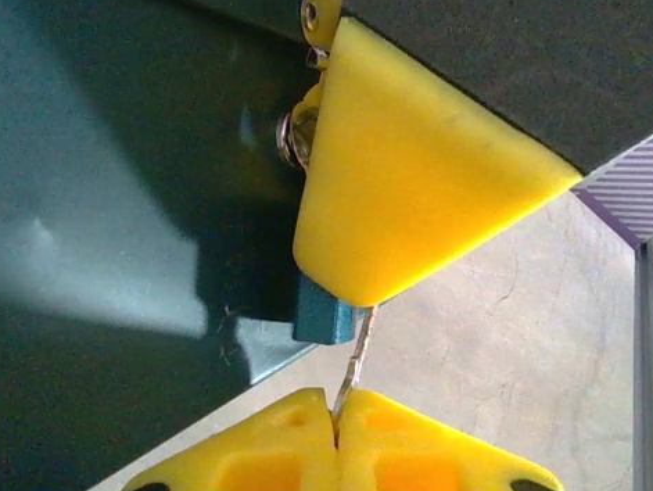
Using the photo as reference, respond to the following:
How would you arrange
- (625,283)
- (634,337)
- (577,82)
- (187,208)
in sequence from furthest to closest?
(625,283), (634,337), (187,208), (577,82)

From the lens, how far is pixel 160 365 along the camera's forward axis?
0.08 meters

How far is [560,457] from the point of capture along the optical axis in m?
0.30

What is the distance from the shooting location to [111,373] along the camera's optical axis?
78 millimetres

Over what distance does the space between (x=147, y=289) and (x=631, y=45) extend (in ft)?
0.24

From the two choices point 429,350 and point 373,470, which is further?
point 429,350

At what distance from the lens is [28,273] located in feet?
0.23

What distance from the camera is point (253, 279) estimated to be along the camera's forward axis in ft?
0.32

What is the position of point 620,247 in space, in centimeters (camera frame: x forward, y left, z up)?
(52.2, -28.5, -0.2)

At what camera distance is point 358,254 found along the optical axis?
8.0 centimetres

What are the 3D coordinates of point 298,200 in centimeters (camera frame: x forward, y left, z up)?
(10.7, 0.5, 0.9)

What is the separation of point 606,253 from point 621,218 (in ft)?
0.44

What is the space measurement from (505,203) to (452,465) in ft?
0.11

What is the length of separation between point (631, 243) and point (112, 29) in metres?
0.65

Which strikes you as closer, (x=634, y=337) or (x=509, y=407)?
(x=509, y=407)

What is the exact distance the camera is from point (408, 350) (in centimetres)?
28.8

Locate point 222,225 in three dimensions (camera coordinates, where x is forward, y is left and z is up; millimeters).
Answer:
(92, 18, 3)

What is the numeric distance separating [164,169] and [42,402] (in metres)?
0.04

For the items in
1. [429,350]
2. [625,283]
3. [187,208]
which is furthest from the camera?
[625,283]

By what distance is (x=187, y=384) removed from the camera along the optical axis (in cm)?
8.7

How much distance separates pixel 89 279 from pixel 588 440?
33.0cm

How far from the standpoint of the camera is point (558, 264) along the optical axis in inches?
17.05

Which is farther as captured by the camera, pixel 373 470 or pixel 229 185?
pixel 229 185
